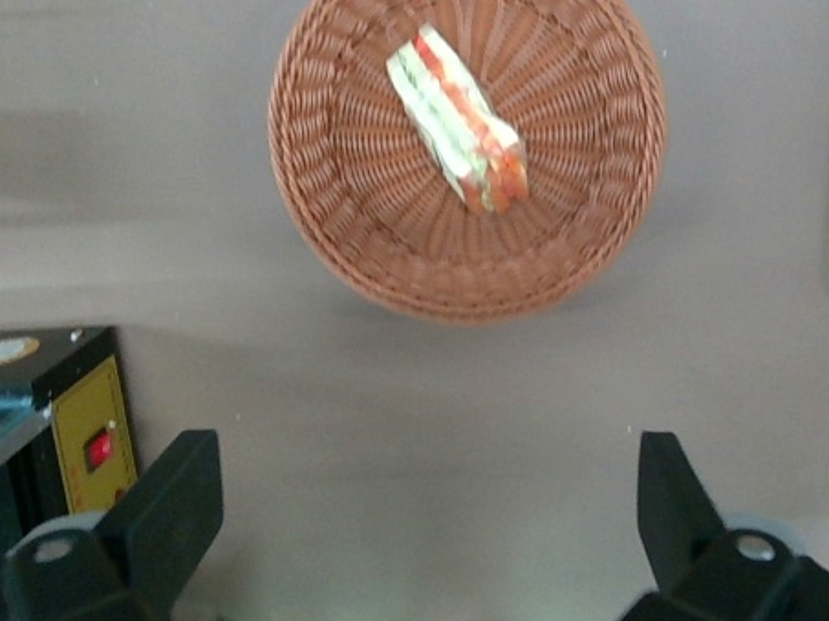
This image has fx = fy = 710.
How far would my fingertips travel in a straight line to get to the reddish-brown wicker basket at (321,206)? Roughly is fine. That's about 41 cm.
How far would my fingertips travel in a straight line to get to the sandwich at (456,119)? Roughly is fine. That's about 33 cm.
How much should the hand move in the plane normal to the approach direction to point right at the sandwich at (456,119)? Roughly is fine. You'd move 1 cm to the left and 6 cm up.
